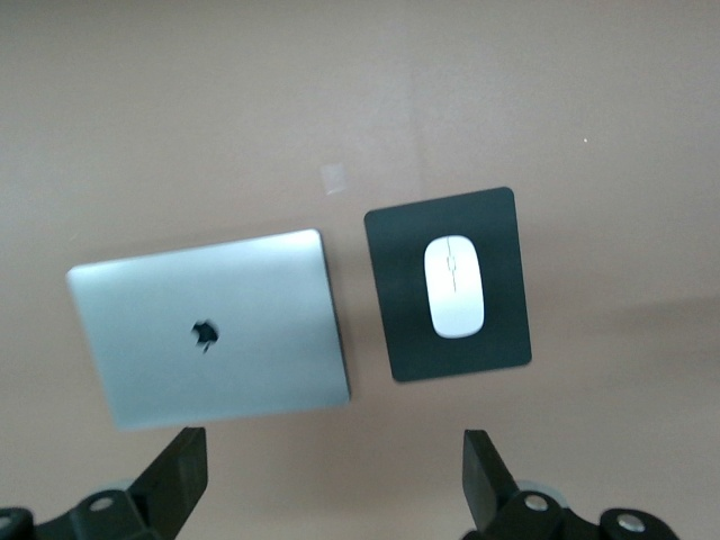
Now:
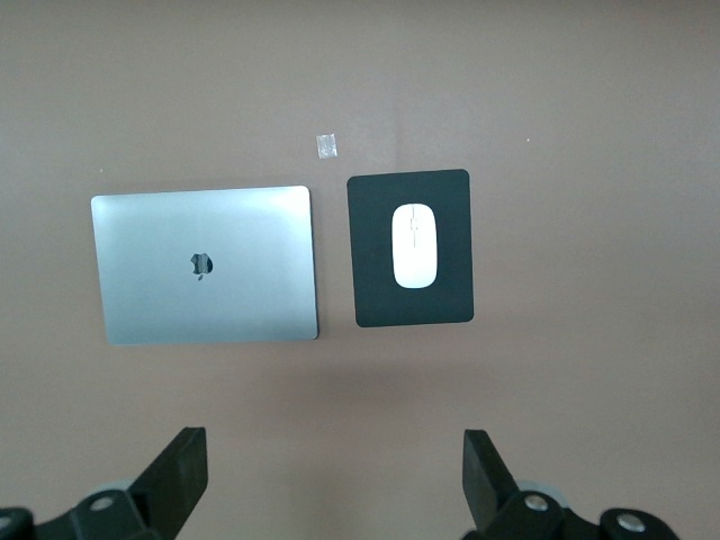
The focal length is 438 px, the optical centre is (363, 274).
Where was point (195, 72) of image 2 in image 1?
[163, 106]
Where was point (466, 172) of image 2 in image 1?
[509, 190]
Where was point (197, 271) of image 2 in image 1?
[202, 341]
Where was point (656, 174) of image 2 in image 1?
out of view
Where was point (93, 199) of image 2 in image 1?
[70, 271]
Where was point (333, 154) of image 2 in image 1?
[343, 187]
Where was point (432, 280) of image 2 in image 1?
[479, 324]
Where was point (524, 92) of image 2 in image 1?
[577, 81]
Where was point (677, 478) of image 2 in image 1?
out of view
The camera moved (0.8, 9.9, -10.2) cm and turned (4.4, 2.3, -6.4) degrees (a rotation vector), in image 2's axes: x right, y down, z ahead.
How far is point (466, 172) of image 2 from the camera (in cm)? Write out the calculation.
In image 1: (509, 190)
Lens distortion: small
Without the rotation = (509, 190) rotated by (-4.4, -2.3, 6.4) degrees = (495, 241)
Parallax in y = 241 − 172 = 69 px
Pixels from centre = 241 − 274 = -33 px
Depth = (focal length × move down − pixels from centre × move ahead) / parallax = (438 × 9.9 − (-33) × (-10.2)) / 69 = (4336.2 − 336.6) / 69 = 3999.6 / 69 = 58.0 cm
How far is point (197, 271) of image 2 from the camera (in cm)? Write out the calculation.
In image 1: (202, 341)
Lens distortion: small
Without the rotation = (202, 341) rotated by (-4.4, -2.3, 6.4) degrees = (171, 357)
Parallax in y = 357 − 271 = 86 px
Pixels from centre = 357 − 274 = 83 px
Depth = (focal length × move down − pixels from centre × move ahead) / parallax = (438 × 9.9 − 83 × (-10.2)) / 86 = (4336.2 − (-846.6)) / 86 = 5182.8 / 86 = 60.3 cm
